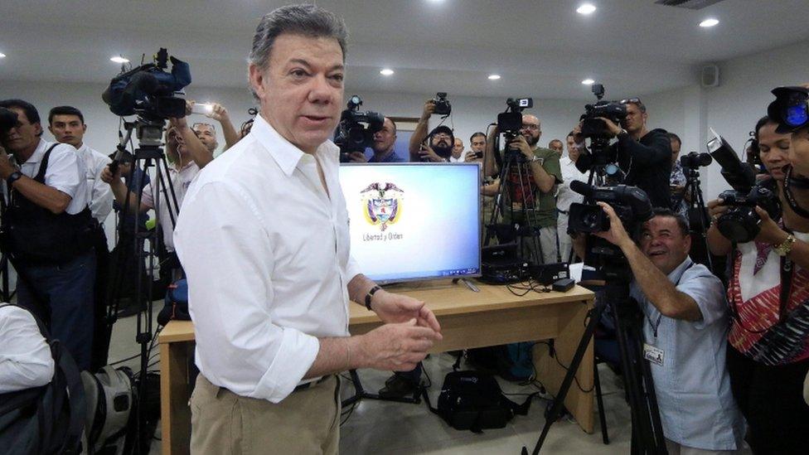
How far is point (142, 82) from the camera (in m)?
1.716
